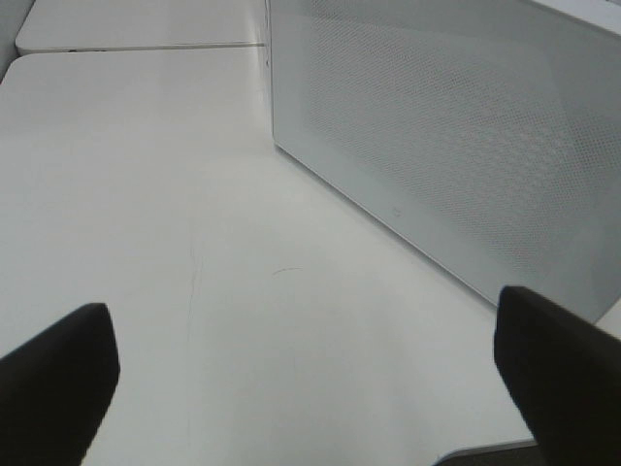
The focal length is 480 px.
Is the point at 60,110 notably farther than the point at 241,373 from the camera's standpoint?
Yes

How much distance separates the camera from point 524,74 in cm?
29.2

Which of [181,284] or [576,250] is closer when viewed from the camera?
[576,250]

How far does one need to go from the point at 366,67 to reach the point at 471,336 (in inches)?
9.53

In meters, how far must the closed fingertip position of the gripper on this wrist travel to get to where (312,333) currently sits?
0.296

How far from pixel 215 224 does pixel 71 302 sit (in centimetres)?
14.5

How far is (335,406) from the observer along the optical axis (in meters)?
0.368

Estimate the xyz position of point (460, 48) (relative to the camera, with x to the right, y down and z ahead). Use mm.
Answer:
(99, -107, 314)

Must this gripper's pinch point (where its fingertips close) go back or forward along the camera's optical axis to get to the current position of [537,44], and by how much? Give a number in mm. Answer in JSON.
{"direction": "forward", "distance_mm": 156}

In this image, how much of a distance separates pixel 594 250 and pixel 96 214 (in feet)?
1.435

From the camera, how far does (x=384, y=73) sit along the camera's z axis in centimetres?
37.3

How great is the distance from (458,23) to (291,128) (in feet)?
0.771

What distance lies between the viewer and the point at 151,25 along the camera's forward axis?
743mm

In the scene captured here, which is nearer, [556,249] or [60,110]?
[556,249]

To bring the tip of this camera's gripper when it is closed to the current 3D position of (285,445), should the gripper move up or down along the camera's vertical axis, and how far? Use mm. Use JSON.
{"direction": "down", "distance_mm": 137}

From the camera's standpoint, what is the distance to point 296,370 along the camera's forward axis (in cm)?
38.6

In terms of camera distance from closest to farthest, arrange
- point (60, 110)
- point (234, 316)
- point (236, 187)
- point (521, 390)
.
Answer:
1. point (521, 390)
2. point (234, 316)
3. point (236, 187)
4. point (60, 110)

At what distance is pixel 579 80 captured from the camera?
0.269 m

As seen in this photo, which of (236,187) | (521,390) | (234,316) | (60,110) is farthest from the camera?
(60,110)

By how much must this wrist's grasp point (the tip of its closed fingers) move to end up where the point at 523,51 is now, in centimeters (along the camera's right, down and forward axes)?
(12.7, -12.6, 16.4)

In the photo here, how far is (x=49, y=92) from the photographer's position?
620mm

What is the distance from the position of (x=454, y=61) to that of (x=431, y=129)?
0.059 meters

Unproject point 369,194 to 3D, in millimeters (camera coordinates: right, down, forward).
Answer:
(60, -17, 472)

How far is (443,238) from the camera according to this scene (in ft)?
1.391

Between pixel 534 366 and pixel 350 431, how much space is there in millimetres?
284

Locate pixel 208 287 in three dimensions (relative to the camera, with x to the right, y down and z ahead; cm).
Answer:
(-9.1, 6.9, 43.4)

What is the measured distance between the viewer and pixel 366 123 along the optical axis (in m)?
0.419
